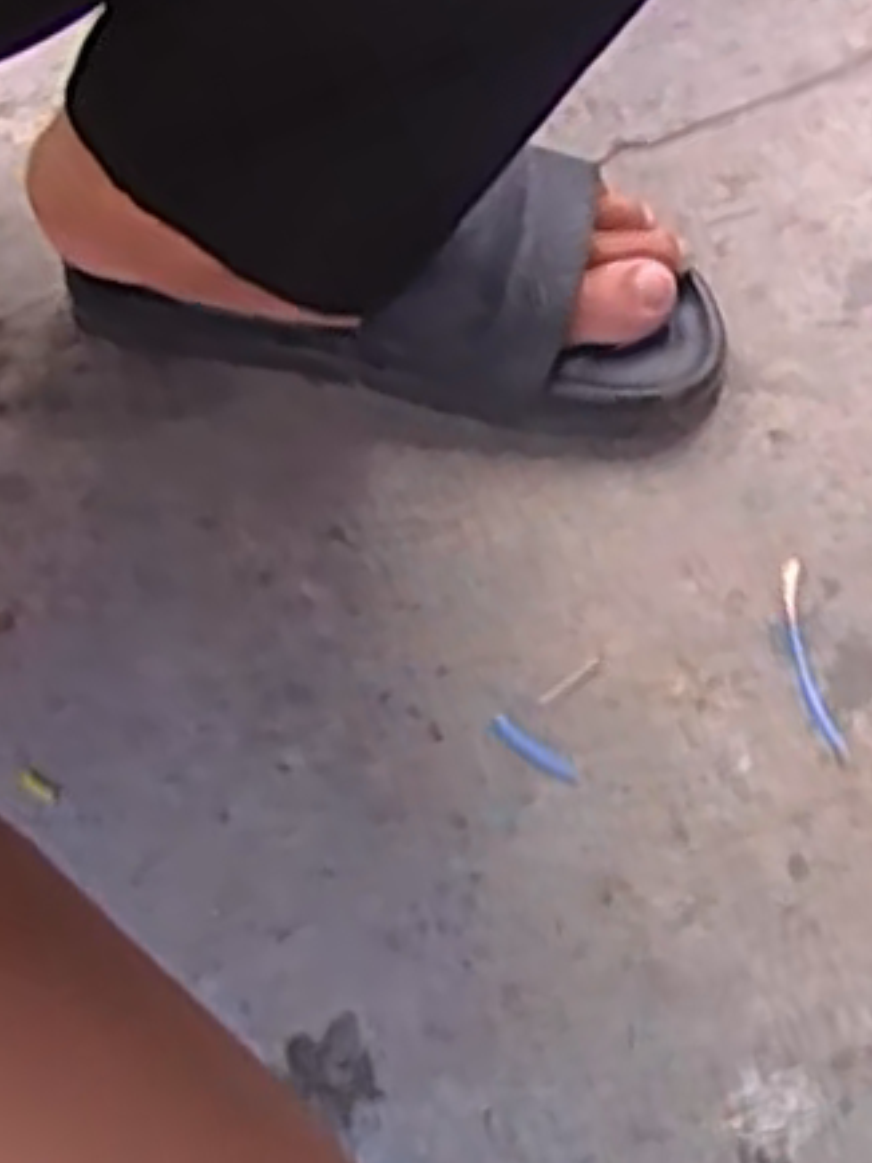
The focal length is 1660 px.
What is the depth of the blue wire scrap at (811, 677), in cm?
55.5
